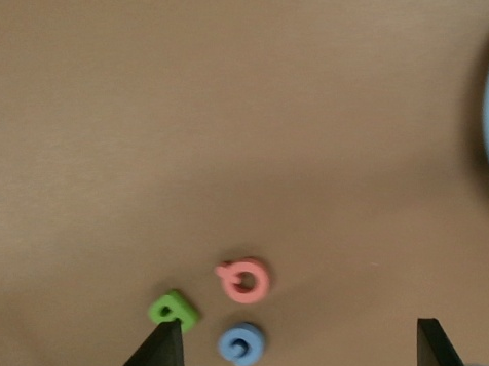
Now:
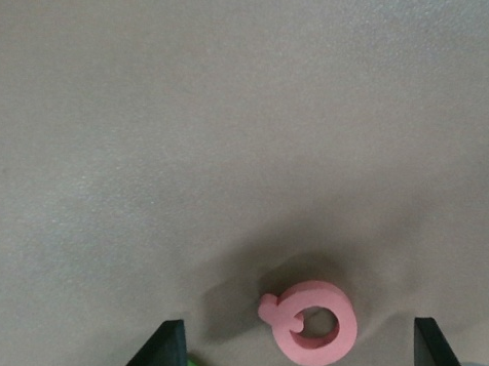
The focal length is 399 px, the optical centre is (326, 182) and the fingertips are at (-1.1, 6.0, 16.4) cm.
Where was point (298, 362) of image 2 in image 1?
[234, 300]
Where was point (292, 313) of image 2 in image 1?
[233, 273]
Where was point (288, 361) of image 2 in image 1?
[228, 298]
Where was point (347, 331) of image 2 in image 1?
[264, 287]
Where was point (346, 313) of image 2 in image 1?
[264, 277]
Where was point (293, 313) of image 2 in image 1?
[233, 273]
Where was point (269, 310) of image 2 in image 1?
[220, 269]
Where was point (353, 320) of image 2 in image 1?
[266, 281]
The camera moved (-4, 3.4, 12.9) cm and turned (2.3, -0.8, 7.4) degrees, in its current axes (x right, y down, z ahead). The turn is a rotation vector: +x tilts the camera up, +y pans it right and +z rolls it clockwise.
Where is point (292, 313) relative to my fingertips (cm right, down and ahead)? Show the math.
Same point in image 1: (233, 273)
Lens distortion: small
With the camera's turn undone = (233, 273) rotated by (-2.3, 0.8, -7.4) degrees = (251, 301)
Parallax in x = 251 − 292 = -41 px
Pixels from centre = 251 − 326 = -75 px
Depth = (focal length × move right − pixels from centre × move ahead) / parallax = (399 × (-4) − (-75) × 12.9) / (-41) = (-1596 − (-967.5)) / (-41) = -628.5 / (-41) = 15.3 cm
Right of the camera = (x − centre x) × depth / focal length = (292 − 326) × 15.3 / 399 = -1.3 cm
Down from the camera = (y − centre y) × depth / focal length = (313 − 182) × 15.3 / 399 = 5.0 cm
From the fingertips = (right, down, depth) − fingertips = (-1.3, 5.0, 15.3) − (-1.1, 6.0, 16.4) = (-0.2, -1.0, -1.1) cm
If I closed now, would that point be between the fingertips? yes
